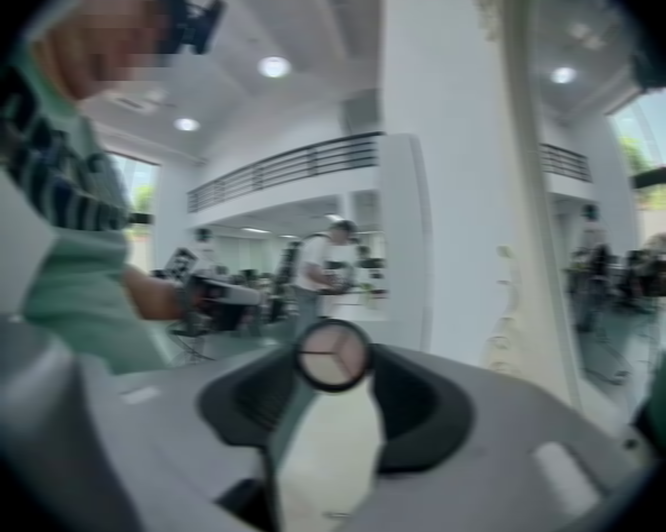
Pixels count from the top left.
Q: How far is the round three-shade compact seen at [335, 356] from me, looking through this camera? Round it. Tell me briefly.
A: Roughly 0.1 m.
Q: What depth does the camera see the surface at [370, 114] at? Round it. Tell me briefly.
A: 3.1 m or so.
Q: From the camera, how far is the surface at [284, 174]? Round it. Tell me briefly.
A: Its depth is about 3.5 m.
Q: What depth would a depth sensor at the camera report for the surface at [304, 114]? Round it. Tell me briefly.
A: It's about 3.2 m away.
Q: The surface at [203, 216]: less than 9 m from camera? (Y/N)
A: Y
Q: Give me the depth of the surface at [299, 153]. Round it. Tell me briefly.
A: About 3.3 m.
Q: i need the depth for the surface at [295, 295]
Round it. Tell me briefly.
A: Approximately 1.5 m.
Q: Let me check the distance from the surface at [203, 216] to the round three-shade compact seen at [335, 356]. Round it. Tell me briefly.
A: Estimated: 5.9 m.
